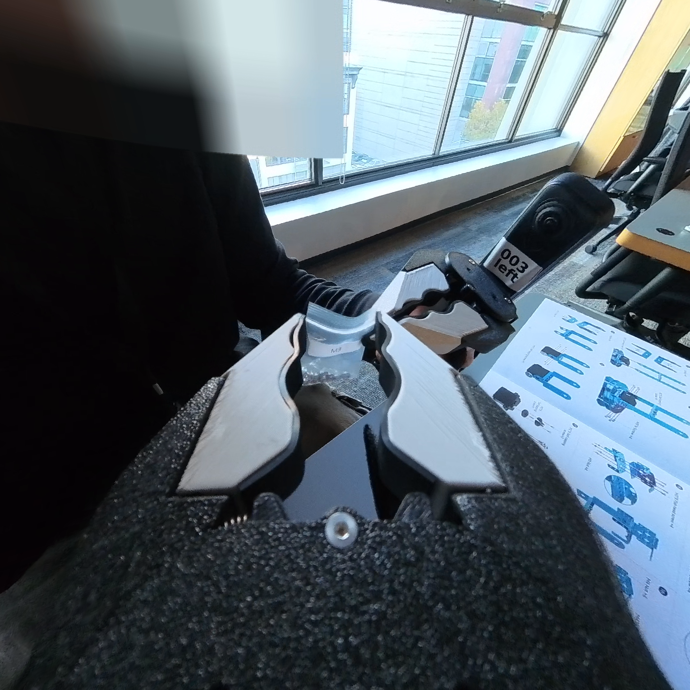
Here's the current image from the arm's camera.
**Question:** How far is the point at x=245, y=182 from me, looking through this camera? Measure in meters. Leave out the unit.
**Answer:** 0.32

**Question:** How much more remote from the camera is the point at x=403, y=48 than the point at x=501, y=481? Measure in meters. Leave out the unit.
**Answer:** 1.67

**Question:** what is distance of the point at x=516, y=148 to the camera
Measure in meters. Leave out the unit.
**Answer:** 3.04

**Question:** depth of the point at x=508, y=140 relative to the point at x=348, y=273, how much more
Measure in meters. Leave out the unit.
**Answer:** 1.15

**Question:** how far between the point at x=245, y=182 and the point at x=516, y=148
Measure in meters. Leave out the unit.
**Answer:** 3.82

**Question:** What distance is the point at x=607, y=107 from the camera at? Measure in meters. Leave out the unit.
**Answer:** 3.16

